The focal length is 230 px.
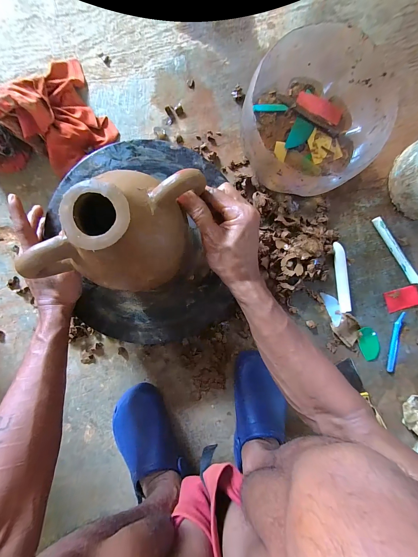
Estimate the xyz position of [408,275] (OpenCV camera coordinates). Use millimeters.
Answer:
(430, -7, 491)

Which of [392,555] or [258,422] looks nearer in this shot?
[392,555]

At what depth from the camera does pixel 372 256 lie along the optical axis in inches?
19.56

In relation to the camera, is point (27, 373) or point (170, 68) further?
point (170, 68)

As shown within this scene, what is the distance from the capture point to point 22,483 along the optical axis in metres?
0.240

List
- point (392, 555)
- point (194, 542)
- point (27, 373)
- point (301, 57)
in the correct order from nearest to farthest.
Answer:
point (392, 555), point (194, 542), point (27, 373), point (301, 57)

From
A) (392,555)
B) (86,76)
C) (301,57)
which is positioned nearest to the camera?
(392,555)

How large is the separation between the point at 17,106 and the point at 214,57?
375mm

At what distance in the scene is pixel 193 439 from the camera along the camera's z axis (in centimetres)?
49.0

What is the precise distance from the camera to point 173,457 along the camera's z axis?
454 mm

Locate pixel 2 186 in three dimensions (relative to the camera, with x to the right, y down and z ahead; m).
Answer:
(-0.403, -0.180, 0.446)

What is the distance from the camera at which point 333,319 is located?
19.24 inches

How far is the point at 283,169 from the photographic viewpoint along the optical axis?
36.2 centimetres

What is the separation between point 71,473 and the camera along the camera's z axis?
0.478 meters

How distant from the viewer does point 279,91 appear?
450 millimetres

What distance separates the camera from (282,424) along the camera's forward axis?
0.447 m

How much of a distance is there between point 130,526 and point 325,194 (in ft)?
1.909

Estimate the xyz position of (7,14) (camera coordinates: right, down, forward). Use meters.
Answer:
(-0.382, -0.500, 0.433)

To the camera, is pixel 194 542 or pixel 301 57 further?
pixel 301 57

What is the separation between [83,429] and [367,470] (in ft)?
1.772

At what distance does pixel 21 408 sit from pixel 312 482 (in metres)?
0.316

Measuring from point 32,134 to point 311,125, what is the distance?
0.512 meters

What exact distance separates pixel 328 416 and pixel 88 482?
20.42 inches
